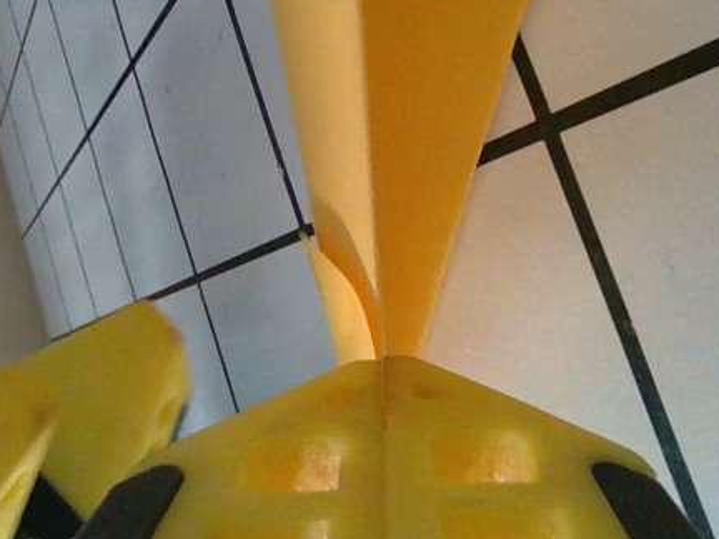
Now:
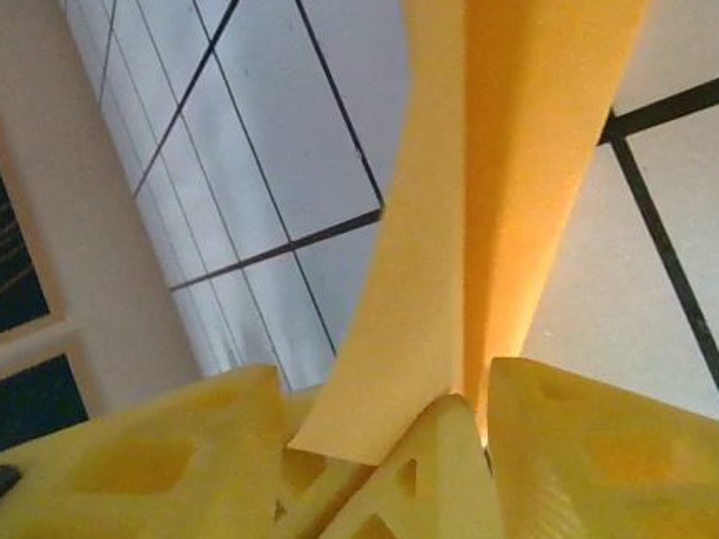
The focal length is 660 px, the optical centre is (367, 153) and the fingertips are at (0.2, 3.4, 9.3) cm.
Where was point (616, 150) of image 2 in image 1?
[549, 148]
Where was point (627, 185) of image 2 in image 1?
[558, 183]
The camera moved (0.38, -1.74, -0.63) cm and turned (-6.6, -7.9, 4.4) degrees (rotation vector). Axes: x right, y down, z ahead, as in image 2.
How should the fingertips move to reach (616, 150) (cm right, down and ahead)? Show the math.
Match in image 1: (549, 148)
Lens distortion: small
Corrected for the turn = (549, 148) rotated by (6.6, 7.9, -4.4) degrees = (650, 51)
Parallax in y = 51 − 150 = -99 px
Pixels from centre = 51 − 153 = -102 px
Depth = (focal length × move down − pixels from centre × move ahead) ÷ parallax = (660 × (-1.74) − (-102) × (-0.63)) ÷ (-99) = (-1148.4 − 64.26) ÷ (-99) = -1212.66 ÷ (-99) = 12.2 cm
Right of the camera = (x − centre x) × depth ÷ focal length = (616 − 367) × 12.2 ÷ 660 = 4.6 cm
Down from the camera = (y − centre y) × depth ÷ focal length = (150 − 153) × 12.2 ÷ 660 = -0.1 cm
Offset = (right, down, depth) − fingertips = (4.6, -0.1, 12.2) − (0.2, 3.4, 9.3) = (4.4, -3.5, 2.9) cm
If I closed now, would that point be between the fingertips? no
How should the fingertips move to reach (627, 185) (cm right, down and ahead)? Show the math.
Match in image 1: (558, 183)
Lens distortion: small
Corrected for the turn = (558, 183) rotated by (6.6, 7.9, -4.4) degrees = (661, 87)
Parallax in y = 87 − 185 = -98 px
Pixels from centre = 87 − 153 = -66 px
Depth = (focal length × move down − pixels from centre × move ahead) ÷ parallax = (660 × (-1.74) − (-66) × (-0.63)) ÷ (-98) = (-1148.4 − 41.58) ÷ (-98) = -1189.98 ÷ (-98) = 12.1 cm
Right of the camera = (x − centre x) × depth ÷ focal length = (627 − 367) × 12.1 ÷ 660 = 4.8 cm
Down from the camera = (y − centre y) × depth ÷ focal length = (185 − 153) × 12.1 ÷ 660 = 0.6 cm
Offset = (right, down, depth) − fingertips = (4.8, 0.6, 12.1) − (0.2, 3.4, 9.3) = (4.6, -2.8, 2.8) cm
If I closed now, would that point be between the fingertips? no
